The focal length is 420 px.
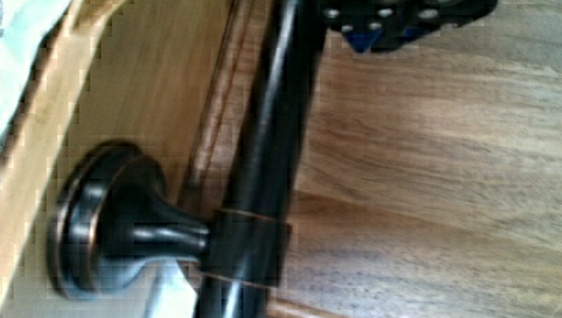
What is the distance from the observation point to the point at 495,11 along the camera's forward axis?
8.27 inches

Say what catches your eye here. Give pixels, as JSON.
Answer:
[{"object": "bar", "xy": [265, 163]}]

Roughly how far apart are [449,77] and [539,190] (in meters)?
0.066

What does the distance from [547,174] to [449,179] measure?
0.043 meters

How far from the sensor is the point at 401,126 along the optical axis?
0.201 meters

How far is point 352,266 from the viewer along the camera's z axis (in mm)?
188

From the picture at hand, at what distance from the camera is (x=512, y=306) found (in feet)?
0.579

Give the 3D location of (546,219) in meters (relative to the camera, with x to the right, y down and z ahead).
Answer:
(0.116, 0.026, 0.184)

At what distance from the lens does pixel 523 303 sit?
0.578 ft

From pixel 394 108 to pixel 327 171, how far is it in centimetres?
4.5

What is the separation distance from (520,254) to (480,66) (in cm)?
9.0

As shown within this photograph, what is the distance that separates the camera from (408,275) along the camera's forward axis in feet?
0.606

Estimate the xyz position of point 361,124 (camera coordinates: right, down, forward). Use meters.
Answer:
(0.039, -0.017, 0.204)

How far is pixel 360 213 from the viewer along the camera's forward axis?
194mm

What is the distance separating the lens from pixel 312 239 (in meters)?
0.194
